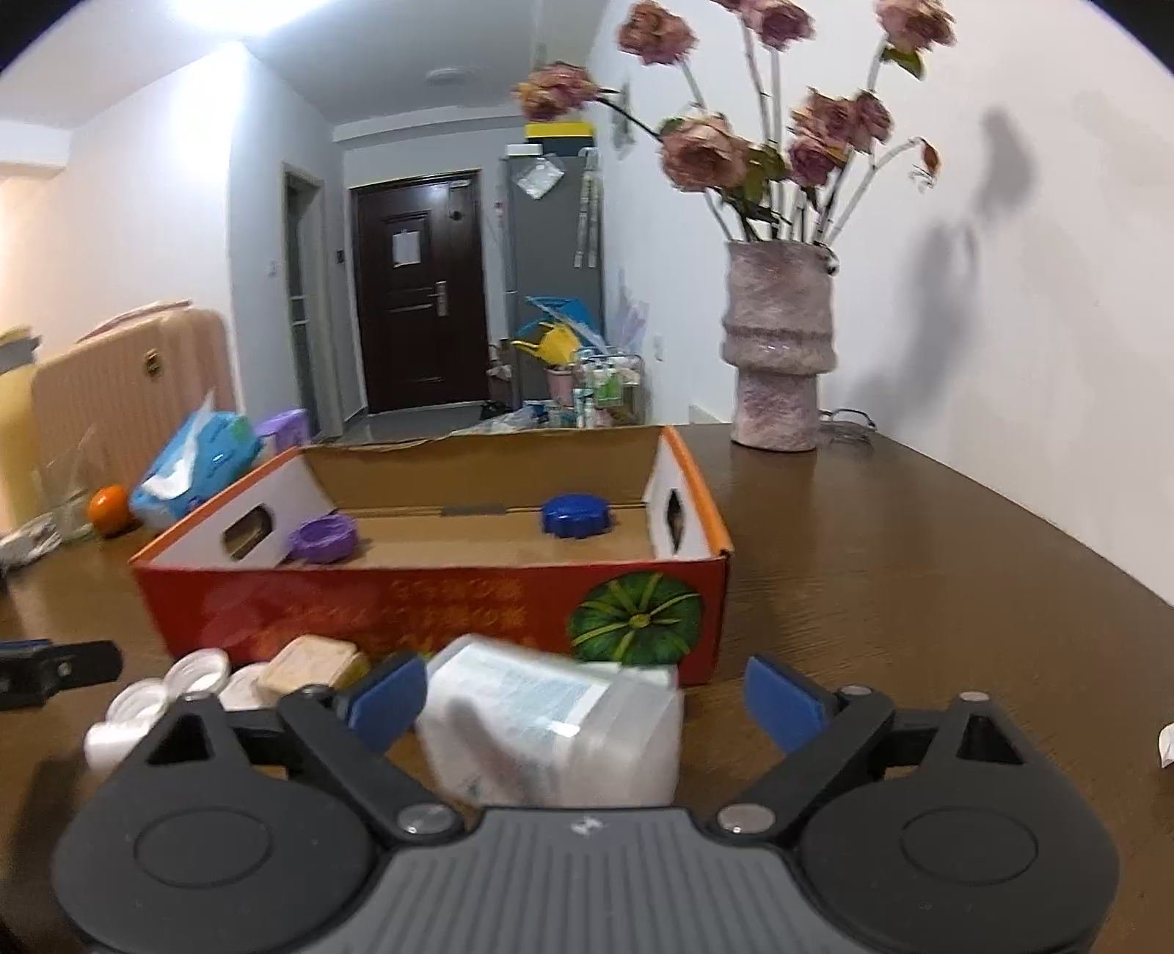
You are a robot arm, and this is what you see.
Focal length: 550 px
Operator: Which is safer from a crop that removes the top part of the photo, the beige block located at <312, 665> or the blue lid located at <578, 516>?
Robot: The beige block
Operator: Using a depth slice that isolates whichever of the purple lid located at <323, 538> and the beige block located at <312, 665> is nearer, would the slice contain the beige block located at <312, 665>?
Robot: Yes
